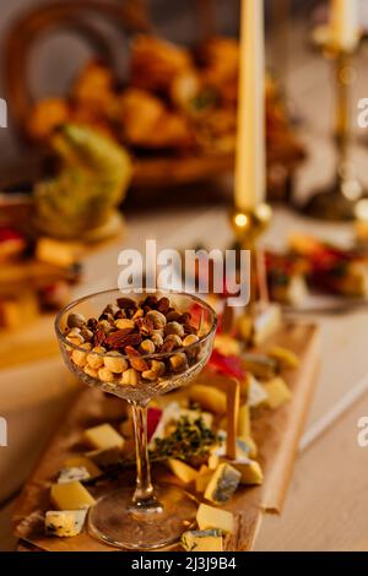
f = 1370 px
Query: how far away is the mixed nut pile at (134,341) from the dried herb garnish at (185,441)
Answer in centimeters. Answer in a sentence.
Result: The real-world distance between the dried herb garnish at (185,441) and the mixed nut pile at (134,341) is approximately 14.1 cm.
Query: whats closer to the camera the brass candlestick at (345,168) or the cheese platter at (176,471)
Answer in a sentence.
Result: Between the brass candlestick at (345,168) and the cheese platter at (176,471), the lens is nearest to the cheese platter.
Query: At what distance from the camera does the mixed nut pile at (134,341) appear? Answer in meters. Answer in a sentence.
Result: The range from the camera to the mixed nut pile at (134,341) is 0.793 m.
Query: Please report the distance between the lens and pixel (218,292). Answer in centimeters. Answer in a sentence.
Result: Along the camera's viewing axis, pixel (218,292) is 112.3 cm out.
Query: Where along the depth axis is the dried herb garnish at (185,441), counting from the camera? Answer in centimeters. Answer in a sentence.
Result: Along the camera's viewing axis, the dried herb garnish at (185,441) is 91.0 cm out.
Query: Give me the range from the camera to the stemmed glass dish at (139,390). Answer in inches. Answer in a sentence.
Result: The camera is separated from the stemmed glass dish at (139,390) by 31.5 in.
